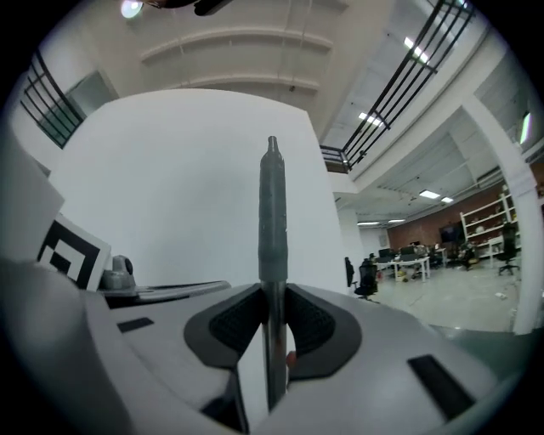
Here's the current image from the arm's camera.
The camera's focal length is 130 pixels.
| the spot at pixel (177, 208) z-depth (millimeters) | 373 |
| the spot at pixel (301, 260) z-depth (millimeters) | 386 |
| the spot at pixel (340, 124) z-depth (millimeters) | 3943 |
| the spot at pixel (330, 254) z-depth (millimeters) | 406 |
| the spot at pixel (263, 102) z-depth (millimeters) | 611 |
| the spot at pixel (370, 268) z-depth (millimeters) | 2818 |
